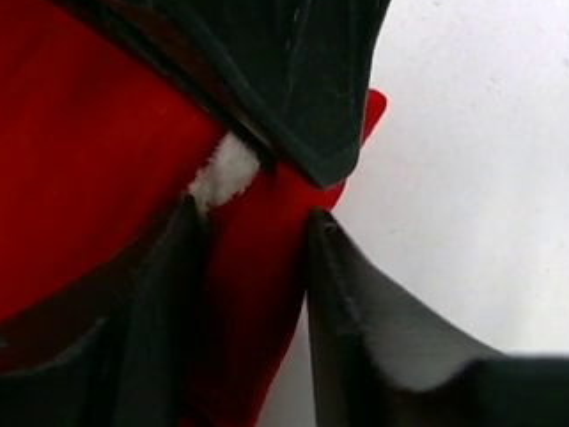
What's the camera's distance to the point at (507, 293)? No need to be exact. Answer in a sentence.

The depth is 184 millimetres.

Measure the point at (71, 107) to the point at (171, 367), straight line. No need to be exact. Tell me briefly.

Just about 63 millimetres.

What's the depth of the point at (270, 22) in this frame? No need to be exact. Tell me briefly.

106 millimetres, roughly.

